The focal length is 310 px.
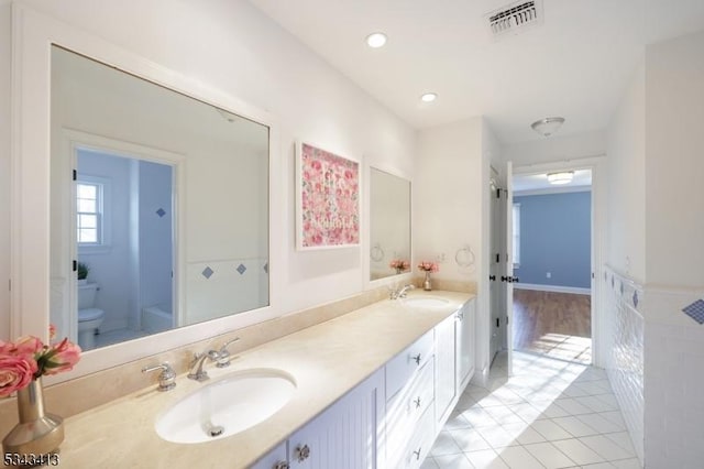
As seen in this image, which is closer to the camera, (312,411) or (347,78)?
(312,411)

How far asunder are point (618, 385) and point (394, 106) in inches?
108

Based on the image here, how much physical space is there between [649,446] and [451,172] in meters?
2.18

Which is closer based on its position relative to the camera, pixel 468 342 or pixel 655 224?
pixel 655 224

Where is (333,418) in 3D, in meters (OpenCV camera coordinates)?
(-0.06, 0.59, 0.99)

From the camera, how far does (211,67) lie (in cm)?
124

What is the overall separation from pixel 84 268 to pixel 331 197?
1222mm

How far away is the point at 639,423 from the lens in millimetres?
1805

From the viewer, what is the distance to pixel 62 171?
0.89m

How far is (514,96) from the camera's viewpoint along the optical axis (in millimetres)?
2312

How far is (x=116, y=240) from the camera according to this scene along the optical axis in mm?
1023

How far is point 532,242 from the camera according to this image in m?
7.19

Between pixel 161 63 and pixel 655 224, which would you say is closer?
pixel 161 63

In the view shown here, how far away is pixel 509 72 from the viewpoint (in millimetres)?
1970

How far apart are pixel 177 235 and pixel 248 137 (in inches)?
21.2

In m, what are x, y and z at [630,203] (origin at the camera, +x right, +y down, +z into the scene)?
(1.82, -0.20, 2.02)

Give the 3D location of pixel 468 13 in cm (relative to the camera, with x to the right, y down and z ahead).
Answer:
(55, -104, 146)

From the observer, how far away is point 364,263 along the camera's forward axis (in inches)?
87.0

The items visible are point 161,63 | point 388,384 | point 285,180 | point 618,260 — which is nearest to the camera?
point 161,63

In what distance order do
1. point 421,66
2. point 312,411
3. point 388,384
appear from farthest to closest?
point 421,66 > point 388,384 > point 312,411

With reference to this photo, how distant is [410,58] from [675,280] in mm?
1866

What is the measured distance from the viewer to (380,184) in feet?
8.00

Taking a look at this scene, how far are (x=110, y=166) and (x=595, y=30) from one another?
225cm
